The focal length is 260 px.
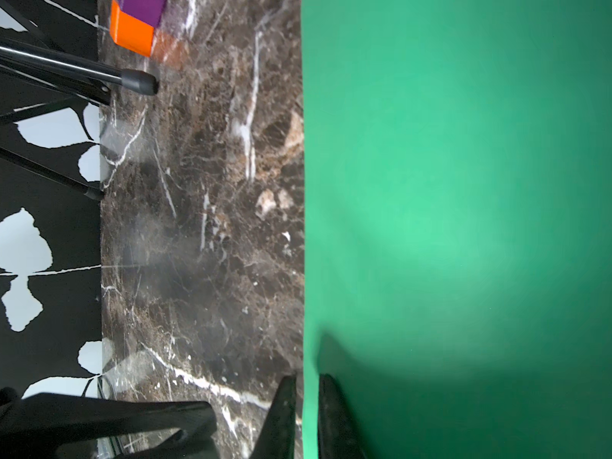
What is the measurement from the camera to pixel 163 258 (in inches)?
9.36

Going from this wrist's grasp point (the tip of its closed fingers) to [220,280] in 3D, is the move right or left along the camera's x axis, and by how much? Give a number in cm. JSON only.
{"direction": "left", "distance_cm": 5.5}

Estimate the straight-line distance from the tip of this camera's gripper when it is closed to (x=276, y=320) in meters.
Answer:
0.038

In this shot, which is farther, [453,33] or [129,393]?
[129,393]

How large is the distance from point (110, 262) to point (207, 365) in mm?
328

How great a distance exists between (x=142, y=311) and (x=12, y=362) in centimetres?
34.4

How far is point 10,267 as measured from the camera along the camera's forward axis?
0.414m

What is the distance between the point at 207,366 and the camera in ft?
0.590

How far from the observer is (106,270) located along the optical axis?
42.5 centimetres

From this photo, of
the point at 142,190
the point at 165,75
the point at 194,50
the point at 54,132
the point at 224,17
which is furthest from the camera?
the point at 54,132

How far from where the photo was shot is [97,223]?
485 millimetres

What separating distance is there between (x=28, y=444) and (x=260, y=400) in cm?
9.3

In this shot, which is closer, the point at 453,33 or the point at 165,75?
the point at 453,33

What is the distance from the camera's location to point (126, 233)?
0.331 metres

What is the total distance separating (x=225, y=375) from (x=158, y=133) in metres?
0.205

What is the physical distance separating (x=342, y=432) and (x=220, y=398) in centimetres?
13.5

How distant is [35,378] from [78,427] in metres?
0.529

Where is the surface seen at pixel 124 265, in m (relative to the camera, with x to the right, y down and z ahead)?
(-0.245, 0.046, 0.343)

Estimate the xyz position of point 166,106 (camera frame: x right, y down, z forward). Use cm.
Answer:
(-12.3, -10.0, 22.7)

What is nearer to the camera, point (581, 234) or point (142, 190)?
point (581, 234)

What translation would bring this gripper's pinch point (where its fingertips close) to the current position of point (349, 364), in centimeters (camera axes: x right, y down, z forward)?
(1.6, -0.6, 0.0)

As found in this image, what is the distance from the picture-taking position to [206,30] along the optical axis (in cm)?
17.4

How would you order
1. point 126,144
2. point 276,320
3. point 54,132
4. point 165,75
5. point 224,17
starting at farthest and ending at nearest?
point 54,132 > point 126,144 > point 165,75 > point 224,17 > point 276,320

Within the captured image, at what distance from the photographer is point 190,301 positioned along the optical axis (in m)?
0.198

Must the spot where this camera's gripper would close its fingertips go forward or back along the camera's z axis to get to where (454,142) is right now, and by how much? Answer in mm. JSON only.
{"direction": "back", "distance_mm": 36}

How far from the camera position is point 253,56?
138 millimetres

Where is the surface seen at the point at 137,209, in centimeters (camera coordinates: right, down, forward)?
(-19.2, -2.0, 29.2)
